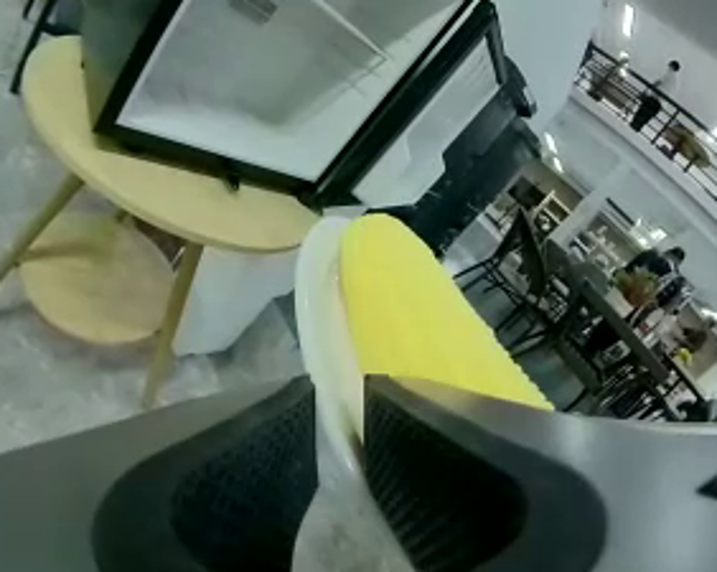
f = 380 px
Estimate the real-world distance between the surface at [629, 74] and the surface at [497, 275]. 531.1 cm.
how far is it the surface at [77, 260] to the surface at [405, 512] 91.9 cm.
The surface at [319, 69] and the surface at [1, 202]: distance? 108.7 cm.
Report the depth value at the surface at [629, 74]. 471.4 cm.
What depth would a depth sensor at the camera report for the surface at [405, 512]? 9.9 cm.
Let me know the depth of the surface at [77, 260]. 74.8 cm.
What's the z-distance of the surface at [1, 202] from the camera? 90.1 cm.
